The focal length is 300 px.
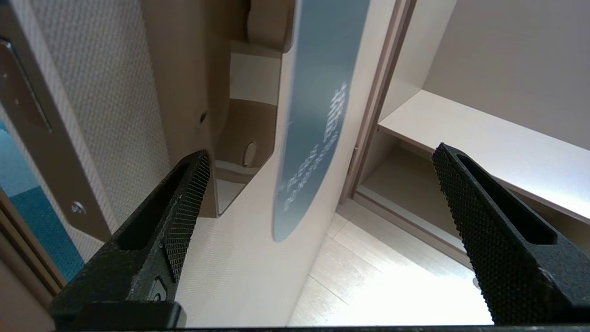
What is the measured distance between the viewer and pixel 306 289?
97.0 cm

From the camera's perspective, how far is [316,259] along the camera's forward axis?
1052mm

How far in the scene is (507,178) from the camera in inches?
36.07
